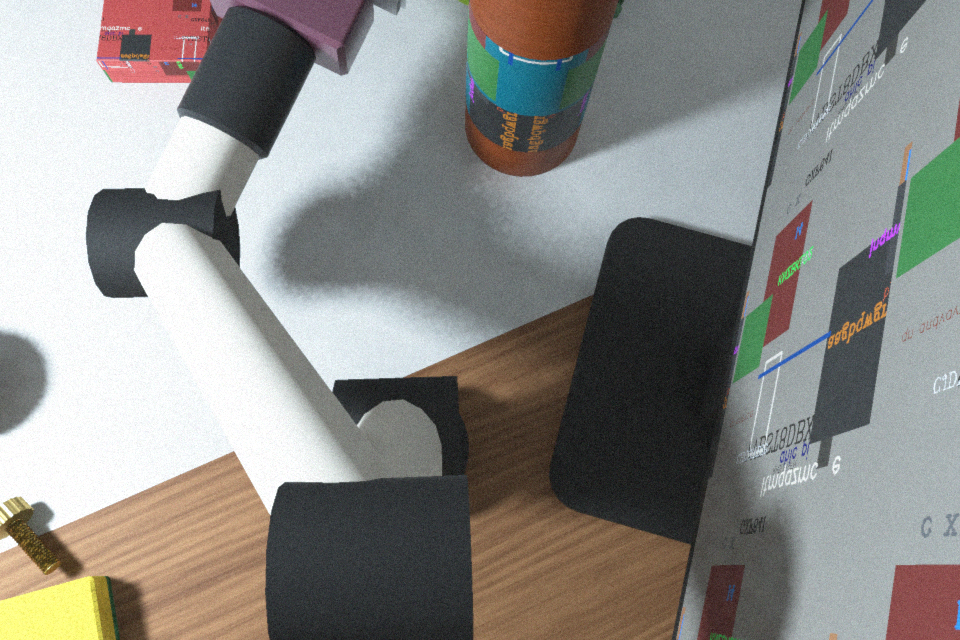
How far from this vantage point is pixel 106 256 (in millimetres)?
475

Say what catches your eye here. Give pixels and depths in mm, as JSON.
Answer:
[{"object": "monitor", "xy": [808, 358], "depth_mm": 378}]

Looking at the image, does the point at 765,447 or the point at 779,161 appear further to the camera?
the point at 779,161

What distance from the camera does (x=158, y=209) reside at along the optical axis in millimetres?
478

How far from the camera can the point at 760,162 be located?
657 mm

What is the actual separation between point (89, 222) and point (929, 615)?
0.44 m

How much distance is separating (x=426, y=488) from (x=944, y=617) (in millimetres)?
167

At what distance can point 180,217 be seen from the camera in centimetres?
47.7

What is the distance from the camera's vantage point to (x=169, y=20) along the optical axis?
63.8cm

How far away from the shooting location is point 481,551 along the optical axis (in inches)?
22.40

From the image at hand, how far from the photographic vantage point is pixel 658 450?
22.90 inches

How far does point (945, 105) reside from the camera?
31.0 centimetres

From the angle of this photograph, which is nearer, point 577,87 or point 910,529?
point 910,529

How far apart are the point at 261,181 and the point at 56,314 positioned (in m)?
0.17

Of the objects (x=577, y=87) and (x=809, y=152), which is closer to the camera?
(x=809, y=152)

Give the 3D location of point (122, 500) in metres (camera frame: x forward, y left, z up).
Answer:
(0.570, 0.238, -0.120)

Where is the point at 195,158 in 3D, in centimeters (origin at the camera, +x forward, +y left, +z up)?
(48.6, 16.2, 9.2)

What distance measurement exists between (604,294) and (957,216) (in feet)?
1.12
